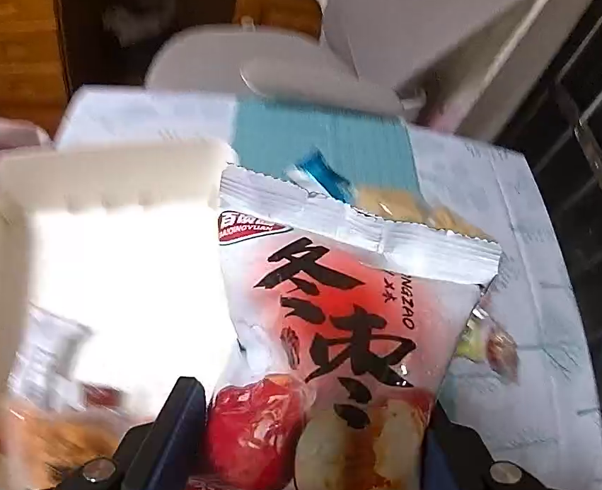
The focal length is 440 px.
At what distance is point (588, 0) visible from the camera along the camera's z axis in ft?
1.61

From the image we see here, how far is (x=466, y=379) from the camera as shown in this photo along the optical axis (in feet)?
1.38

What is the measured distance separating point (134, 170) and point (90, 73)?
4.158 feet

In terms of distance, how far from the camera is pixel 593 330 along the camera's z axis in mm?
607

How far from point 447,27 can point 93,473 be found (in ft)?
2.37

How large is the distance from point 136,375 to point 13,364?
12.1cm

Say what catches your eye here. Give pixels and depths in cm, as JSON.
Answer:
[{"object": "red-and-white jujube snack bag", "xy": [349, 336], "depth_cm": 9.9}, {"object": "white bin", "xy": [3, 237], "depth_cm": 37.2}]

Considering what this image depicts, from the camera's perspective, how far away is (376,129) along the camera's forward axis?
58.3 centimetres

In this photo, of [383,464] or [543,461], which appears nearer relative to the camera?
[383,464]

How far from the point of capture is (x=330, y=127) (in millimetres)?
563

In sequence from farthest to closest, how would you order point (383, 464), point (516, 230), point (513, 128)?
point (513, 128) → point (516, 230) → point (383, 464)

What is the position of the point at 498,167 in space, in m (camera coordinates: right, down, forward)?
(0.302, -0.123, 0.615)

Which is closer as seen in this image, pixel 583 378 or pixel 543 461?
pixel 543 461

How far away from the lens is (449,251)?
116 millimetres

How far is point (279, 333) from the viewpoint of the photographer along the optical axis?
0.330 feet

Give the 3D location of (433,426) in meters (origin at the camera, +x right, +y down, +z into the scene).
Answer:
(0.030, 0.040, 0.088)

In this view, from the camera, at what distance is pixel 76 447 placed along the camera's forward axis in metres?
0.26

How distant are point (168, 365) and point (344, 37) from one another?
806 millimetres
